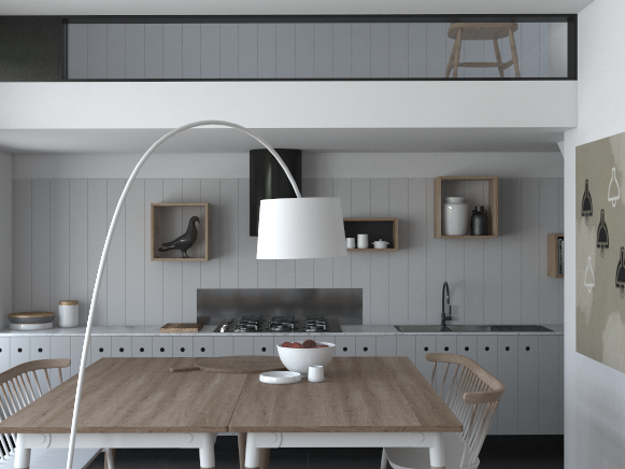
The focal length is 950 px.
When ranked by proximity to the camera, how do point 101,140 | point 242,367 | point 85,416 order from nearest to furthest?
point 85,416, point 242,367, point 101,140

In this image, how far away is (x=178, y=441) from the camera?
3846mm

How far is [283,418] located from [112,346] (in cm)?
351

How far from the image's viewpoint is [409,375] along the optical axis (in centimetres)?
506

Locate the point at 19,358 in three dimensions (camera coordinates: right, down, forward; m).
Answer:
(-2.20, 0.93, 7.13)

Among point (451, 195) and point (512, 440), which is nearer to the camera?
point (512, 440)

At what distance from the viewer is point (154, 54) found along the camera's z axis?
19.3 ft

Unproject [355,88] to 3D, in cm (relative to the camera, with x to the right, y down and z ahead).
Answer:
(26, -89, 582)

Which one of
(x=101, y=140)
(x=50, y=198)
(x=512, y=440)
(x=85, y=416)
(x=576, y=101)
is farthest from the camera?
(x=50, y=198)

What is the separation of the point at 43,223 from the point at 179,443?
429 centimetres

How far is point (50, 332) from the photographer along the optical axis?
7.19 m

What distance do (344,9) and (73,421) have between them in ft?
10.1

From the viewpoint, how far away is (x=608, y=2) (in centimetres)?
524

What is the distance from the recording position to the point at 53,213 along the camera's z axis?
770 centimetres

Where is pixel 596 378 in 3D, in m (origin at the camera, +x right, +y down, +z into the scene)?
(1.63, 0.82, 5.46)

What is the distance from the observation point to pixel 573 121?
583 cm

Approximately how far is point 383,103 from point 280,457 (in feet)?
9.07

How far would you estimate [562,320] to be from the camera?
7.74 metres

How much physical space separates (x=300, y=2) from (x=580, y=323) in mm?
2484

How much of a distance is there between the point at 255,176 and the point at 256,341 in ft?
4.17

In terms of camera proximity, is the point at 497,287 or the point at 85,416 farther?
the point at 497,287

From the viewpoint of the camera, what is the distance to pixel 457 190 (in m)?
7.73

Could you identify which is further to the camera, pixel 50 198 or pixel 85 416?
pixel 50 198
